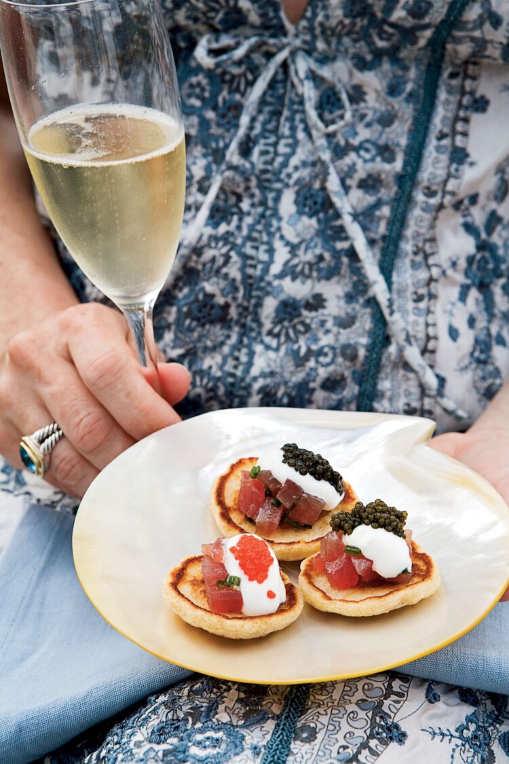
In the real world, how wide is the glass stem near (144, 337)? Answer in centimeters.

Roughly 0.9 cm.

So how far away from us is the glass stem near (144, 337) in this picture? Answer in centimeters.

Roughly 51.7 cm.

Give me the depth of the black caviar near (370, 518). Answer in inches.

Roughly 17.7 in.

